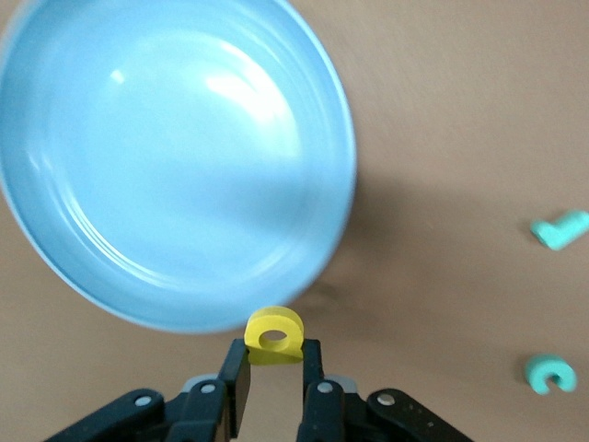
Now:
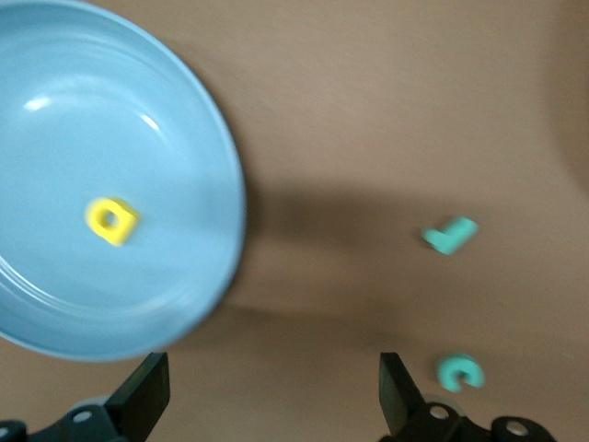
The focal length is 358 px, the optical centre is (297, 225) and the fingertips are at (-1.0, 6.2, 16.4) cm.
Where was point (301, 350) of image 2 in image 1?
[384, 339]
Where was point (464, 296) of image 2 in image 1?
[568, 295]
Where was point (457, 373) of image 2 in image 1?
[548, 376]
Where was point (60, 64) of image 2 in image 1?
[167, 21]
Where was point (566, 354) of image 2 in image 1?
out of view
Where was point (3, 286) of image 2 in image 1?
[92, 254]
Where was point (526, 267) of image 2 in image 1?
out of view
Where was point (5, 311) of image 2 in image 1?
[91, 276]
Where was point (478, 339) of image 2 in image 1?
[575, 342]
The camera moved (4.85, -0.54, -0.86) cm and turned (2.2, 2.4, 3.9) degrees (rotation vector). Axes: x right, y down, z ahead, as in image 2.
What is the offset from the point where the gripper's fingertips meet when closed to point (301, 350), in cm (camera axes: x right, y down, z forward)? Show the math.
Match in image 1: (384, 339)
Lens distortion: small
With the camera's turn undone = (384, 339) rotated by (-2.2, -2.4, -3.9) degrees = (377, 347)
Disparity in x = 377 - 301 = 76 px
Pixels from centre = 377 - 297 = 80 px
Depth = (focal length × move right - pixels from centre × move ahead) / disparity = (358 × 4.85 - 80 × (-0.86)) / 76 = (1736.3 - (-68.8)) / 76 = 1805.1 / 76 = 23.8 cm
Right of the camera = (x - centre x) × depth / focal length = (301 - 297) × 23.8 / 358 = 0.3 cm
Down from the camera = (y - centre y) × depth / focal length = (350 - 225) × 23.8 / 358 = 8.3 cm
From the fingertips = (right, down, depth) - fingertips = (0.3, 8.3, 23.8) - (-1.0, 6.2, 16.4) = (1.3, 2.1, 7.4) cm
Would the fingertips close on that exact spot? no
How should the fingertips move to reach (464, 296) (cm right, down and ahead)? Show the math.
Match in image 1: (568, 295)
Lens distortion: small
With the camera's turn undone = (568, 295) rotated by (-2.2, -2.4, -3.9) degrees = (551, 289)
Disparity in x = 551 - 464 = 87 px
Pixels from centre = 551 - 297 = 254 px
Depth = (focal length × move right - pixels from centre × move ahead) / disparity = (358 × 4.85 - 254 × (-0.86)) / 87 = (1736.3 - (-218.44)) / 87 = 1954.74 / 87 = 22.5 cm
Right of the camera = (x - centre x) × depth / focal length = (464 - 297) × 22.5 / 358 = 10.5 cm
Down from the camera = (y - centre y) × depth / focal length = (296 - 225) × 22.5 / 358 = 4.5 cm
From the fingertips = (right, down, depth) - fingertips = (10.5, 4.5, 22.5) - (-1.0, 6.2, 16.4) = (11.5, -1.7, 6.1) cm
Would the fingertips close on that exact spot? no
